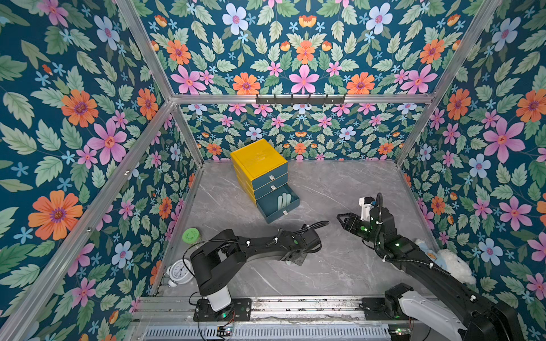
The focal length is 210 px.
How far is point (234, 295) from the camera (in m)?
0.786
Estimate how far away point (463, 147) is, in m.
0.818
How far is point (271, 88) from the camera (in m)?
0.926
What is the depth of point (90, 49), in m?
0.591
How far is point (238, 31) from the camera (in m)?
0.754
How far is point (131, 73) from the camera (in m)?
0.742
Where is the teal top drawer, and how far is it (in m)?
(269, 176), 0.905 m
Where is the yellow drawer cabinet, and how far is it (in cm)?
(254, 160), 93.8 cm
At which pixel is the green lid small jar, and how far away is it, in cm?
(191, 236), 88.5 cm
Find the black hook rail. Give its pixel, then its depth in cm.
(275, 100), 93.0 cm
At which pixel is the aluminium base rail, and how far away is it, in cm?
(339, 308), 76.3 cm
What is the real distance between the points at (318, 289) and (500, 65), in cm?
98.7
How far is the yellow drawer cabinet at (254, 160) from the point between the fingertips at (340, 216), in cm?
44.3
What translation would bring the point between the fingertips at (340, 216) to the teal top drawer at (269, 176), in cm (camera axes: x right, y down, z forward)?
-28.8, -15.7, 8.1
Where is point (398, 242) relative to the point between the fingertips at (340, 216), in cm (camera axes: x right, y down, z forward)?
11.4, 3.9, -22.1
